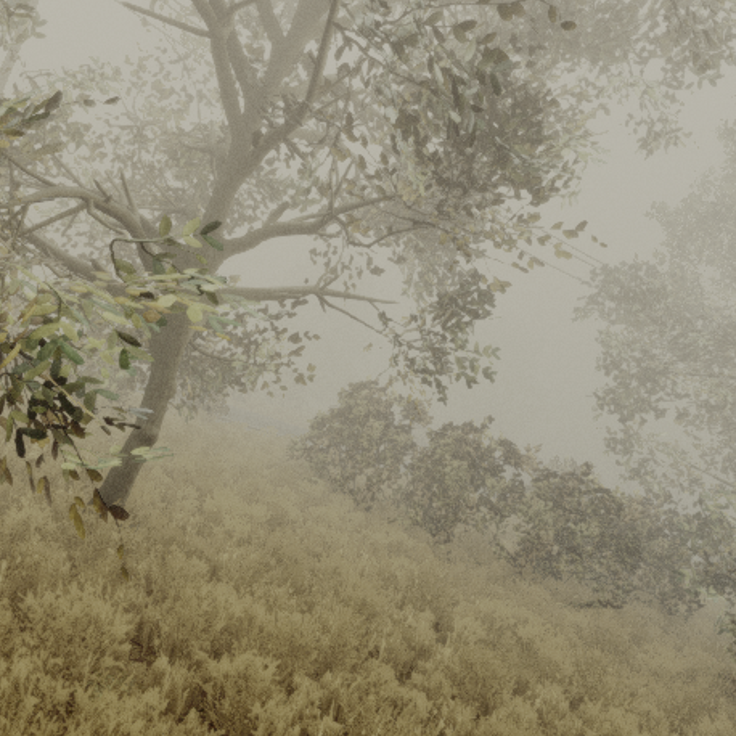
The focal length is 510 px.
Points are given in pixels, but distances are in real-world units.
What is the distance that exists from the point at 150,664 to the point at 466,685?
11.6 feet

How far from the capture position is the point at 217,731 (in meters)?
4.14

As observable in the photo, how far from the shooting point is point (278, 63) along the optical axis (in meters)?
7.39

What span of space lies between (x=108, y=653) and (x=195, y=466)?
7.31 metres

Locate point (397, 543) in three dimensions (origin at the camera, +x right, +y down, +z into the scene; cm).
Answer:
(56, 351, 1098)

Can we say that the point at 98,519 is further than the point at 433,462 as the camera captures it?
No

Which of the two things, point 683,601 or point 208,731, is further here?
point 683,601

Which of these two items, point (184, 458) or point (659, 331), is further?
point (659, 331)

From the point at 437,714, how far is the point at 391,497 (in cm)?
881

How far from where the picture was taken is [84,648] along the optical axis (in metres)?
4.32

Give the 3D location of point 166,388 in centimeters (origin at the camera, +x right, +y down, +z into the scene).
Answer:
(-285, 25, 711)

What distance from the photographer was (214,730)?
14.7 ft

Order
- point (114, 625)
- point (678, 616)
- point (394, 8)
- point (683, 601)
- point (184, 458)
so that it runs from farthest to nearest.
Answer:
point (678, 616)
point (683, 601)
point (394, 8)
point (184, 458)
point (114, 625)

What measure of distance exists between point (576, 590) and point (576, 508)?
232cm

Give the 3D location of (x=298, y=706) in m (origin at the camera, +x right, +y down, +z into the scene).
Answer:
(-0.60, 2.76, 4.55)

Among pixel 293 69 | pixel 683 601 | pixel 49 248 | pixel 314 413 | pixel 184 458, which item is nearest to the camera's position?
pixel 49 248

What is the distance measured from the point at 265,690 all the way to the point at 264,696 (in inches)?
5.5

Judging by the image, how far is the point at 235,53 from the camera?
6.79 metres

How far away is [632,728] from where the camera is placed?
5.91 metres

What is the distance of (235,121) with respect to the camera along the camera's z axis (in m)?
7.25

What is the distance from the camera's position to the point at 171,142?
9.29 meters

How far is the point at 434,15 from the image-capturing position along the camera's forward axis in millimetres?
4536

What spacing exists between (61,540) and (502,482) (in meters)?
9.75
